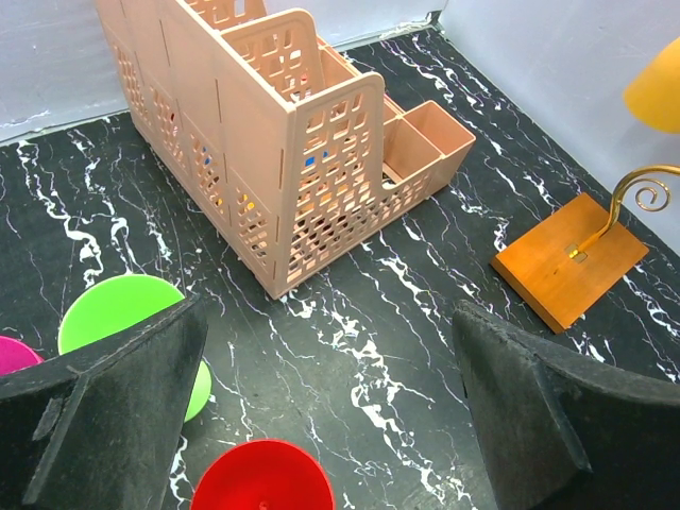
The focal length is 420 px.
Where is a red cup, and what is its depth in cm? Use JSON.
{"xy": [260, 478], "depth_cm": 30.6}
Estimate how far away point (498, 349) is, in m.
0.10
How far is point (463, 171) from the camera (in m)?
0.62
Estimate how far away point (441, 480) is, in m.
0.41
